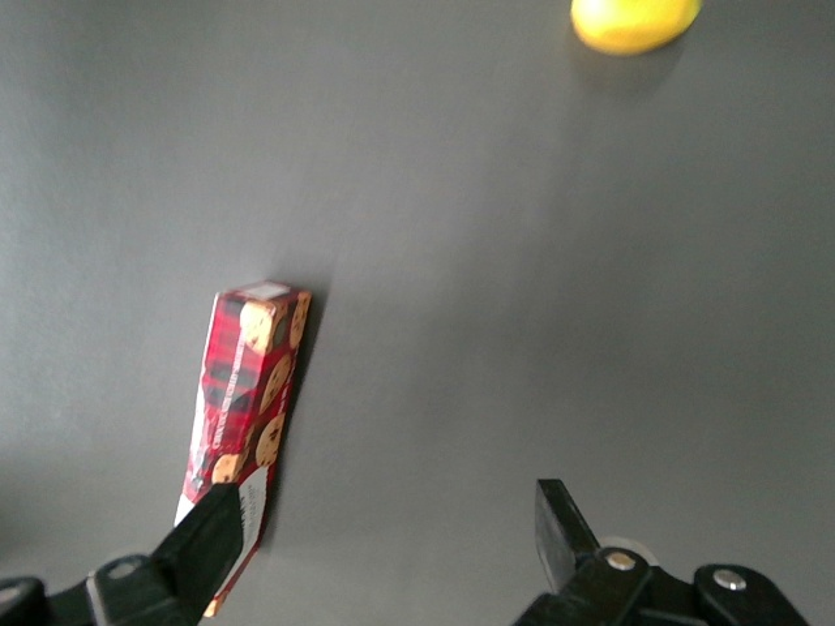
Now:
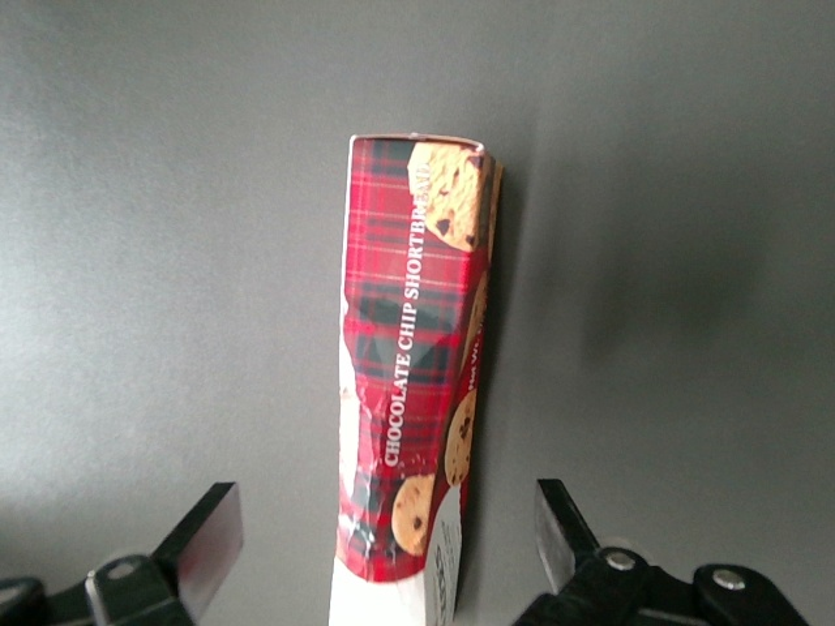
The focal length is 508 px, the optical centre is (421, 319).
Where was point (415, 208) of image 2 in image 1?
[241, 332]
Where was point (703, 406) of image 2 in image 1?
[407, 436]
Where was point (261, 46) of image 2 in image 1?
[183, 202]
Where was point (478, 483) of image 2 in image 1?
[281, 466]
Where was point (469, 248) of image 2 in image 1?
[264, 353]
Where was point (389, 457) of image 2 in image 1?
[215, 444]
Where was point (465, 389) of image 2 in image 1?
[274, 413]
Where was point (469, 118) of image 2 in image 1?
[296, 265]
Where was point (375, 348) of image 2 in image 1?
[215, 391]
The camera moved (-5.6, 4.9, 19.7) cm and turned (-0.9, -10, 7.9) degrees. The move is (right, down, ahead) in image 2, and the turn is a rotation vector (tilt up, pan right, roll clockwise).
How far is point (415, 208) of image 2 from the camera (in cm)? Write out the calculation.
In image 1: (241, 332)
Lens distortion: small
Without the rotation = (241, 332) rotated by (0.9, 10, -7.9) degrees = (338, 341)
Disparity in y = 341 − 208 = 133 px
Pixels from centre = 341 − 319 = 22 px
Depth = (focal length × move down − pixels from centre × move ahead) ÷ disparity = (508 × 4.9 − 22 × 19.7) ÷ 133 = (2489.2 − 433.4) ÷ 133 = 2055.8 ÷ 133 = 15.5 cm
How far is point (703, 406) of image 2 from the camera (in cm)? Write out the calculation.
In image 1: (407, 436)
Lens distortion: small
Without the rotation = (407, 436) rotated by (0.9, 10, -7.9) degrees = (512, 424)
Disparity in x = 512 − 703 = -191 px
Pixels from centre = 512 − 421 = 91 px
Depth = (focal length × move right − pixels from centre × move ahead) ÷ disparity = (508 × (-5.6) − 91 × 19.7) ÷ (-191) = (-2844.8 − 1792.7) ÷ (-191) = -4637.5 ÷ (-191) = 24.3 cm
